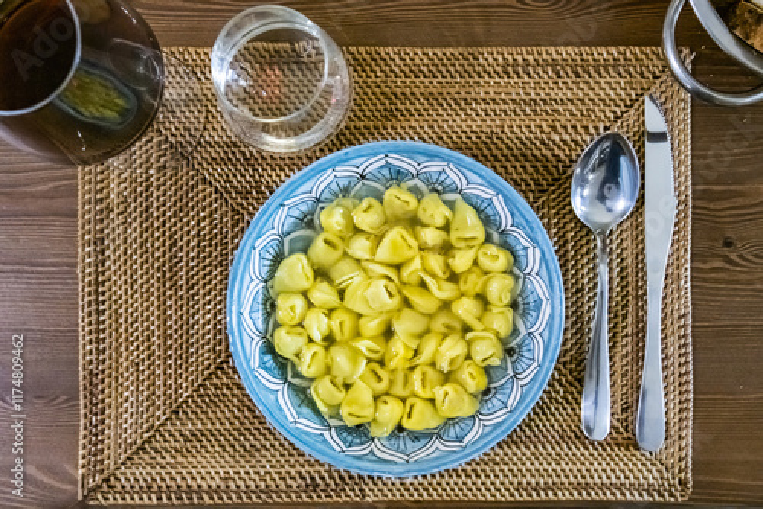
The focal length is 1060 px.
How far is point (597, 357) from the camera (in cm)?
67.4
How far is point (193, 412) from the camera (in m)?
0.687
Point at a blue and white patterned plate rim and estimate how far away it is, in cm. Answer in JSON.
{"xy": [412, 154], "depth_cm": 64.6}
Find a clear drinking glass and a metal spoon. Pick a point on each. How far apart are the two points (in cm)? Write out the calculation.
Clear drinking glass: pixel (280, 80), depth ≈ 67.3 cm
Metal spoon: pixel (600, 215), depth ≈ 67.5 cm
Gap in the image plane ≈ 22.2 cm
Depth gap = 67.5 − 67.3 = 0.2 cm
Total distance = √(gap in the image plane² + depth gap²) = √(22.2² + 0.2²) = 22.2 cm
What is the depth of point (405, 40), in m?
0.697
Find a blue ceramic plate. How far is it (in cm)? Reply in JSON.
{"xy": [298, 233], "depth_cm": 65.4}
